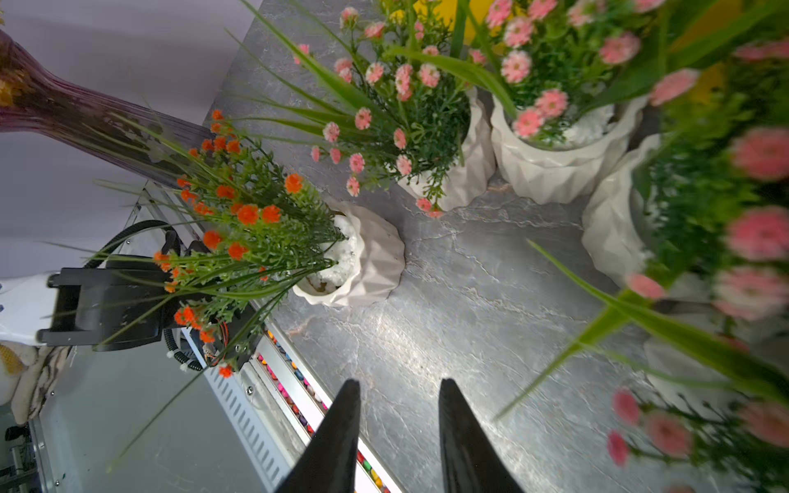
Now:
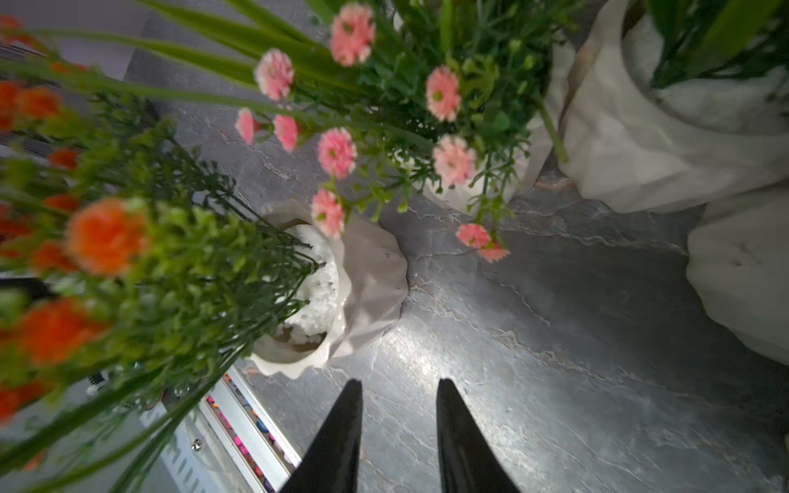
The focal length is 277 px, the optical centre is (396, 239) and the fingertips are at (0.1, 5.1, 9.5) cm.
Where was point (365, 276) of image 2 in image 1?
[373, 243]
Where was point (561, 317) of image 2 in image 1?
[506, 276]
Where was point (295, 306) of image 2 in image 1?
[329, 263]
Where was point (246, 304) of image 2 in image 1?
[299, 250]
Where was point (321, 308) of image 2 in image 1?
[345, 267]
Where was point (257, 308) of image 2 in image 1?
[305, 254]
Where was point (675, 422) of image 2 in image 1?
[578, 341]
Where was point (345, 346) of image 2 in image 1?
[360, 287]
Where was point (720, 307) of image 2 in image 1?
[601, 260]
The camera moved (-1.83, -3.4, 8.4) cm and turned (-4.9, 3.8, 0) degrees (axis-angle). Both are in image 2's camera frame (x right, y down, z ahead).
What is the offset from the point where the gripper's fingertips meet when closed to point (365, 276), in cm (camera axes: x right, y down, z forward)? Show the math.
Match in image 1: (373, 243)
Lens distortion: small
Without the rotation = (373, 243) rotated by (4.9, -3.8, 0) degrees = (354, 219)
Disparity in y = 219 − 276 = -57 px
Pixels from centre = 219 − 239 = -20 px
Depth = (focal length × move down − pixels from centre × move ahead) ÷ disparity = (277 × (-3.4) − (-20) × 8.4) ÷ (-57) = (-941.8 − (-168)) ÷ (-57) = -773.8 ÷ (-57) = 13.6 cm
Right of the camera = (x − centre x) × depth ÷ focal length = (365 − 396) × 13.6 ÷ 277 = -1.5 cm
Down from the camera = (y − centre y) × depth ÷ focal length = (276 − 239) × 13.6 ÷ 277 = 1.8 cm
From the fingertips = (right, down, depth) − fingertips = (-1.5, 1.8, 13.6) − (0.1, 5.1, 9.5) = (-1.6, -3.3, 4.1) cm
Between the fingers? no
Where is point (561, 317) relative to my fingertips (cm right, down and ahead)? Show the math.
Match in image 1: (506, 276)
Lens distortion: small
Without the rotation = (506, 276) rotated by (4.9, -3.8, 0) degrees = (485, 252)
Disparity in x = 485 − 561 = -76 px
Pixels from centre = 485 − 396 = 89 px
Depth = (focal length × move right − pixels from centre × move ahead) ÷ disparity = (277 × (-1.83) − 89 × 8.4) ÷ (-76) = (-506.91 − 747.6) ÷ (-76) = -1254.51 ÷ (-76) = 16.5 cm
Right of the camera ≈ 9.8 cm
Down from the camera ≈ 4.4 cm
From the fingertips = (right, down, depth) − fingertips = (9.8, 4.4, 16.5) − (0.1, 5.1, 9.5) = (9.7, -0.7, 7.0) cm
Between the fingers? no
